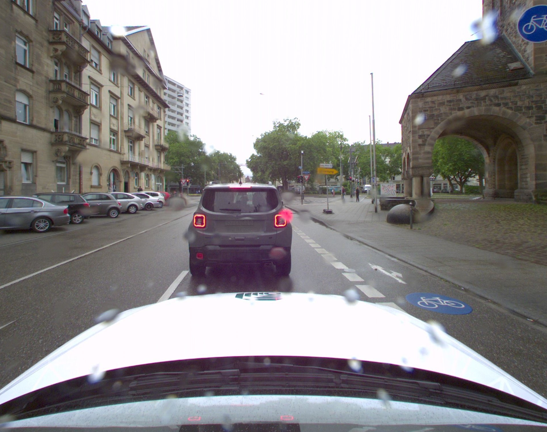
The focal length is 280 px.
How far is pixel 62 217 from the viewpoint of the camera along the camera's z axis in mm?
10782

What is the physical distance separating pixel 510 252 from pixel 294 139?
67.5 metres

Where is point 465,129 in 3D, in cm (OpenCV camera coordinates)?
(1326, -604, 1990)

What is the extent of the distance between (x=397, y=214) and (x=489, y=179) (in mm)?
14089

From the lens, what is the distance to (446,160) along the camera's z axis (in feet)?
197

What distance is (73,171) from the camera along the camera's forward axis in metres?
21.0

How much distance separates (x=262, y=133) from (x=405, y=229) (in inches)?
2767

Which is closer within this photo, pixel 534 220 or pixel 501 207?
pixel 534 220

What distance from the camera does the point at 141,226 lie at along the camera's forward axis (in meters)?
12.5

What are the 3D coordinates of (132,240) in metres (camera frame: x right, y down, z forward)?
(-4.54, 0.75, 8.63)

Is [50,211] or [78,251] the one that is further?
[50,211]

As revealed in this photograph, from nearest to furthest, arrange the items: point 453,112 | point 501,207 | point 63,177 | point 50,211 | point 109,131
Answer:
point 50,211, point 501,207, point 453,112, point 63,177, point 109,131

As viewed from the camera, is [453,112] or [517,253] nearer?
[517,253]

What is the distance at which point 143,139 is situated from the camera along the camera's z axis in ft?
116

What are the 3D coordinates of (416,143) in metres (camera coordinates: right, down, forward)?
(8.22, -4.21, 16.46)

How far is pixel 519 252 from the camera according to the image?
6.82 meters

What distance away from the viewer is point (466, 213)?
12.7 meters

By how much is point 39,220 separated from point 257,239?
10.6 meters

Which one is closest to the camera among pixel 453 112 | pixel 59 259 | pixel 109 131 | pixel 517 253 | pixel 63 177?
pixel 59 259

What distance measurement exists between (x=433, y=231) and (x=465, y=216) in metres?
3.52

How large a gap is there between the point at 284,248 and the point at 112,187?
29652 millimetres

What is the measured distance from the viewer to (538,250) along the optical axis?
679 cm

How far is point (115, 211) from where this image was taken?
53.2ft
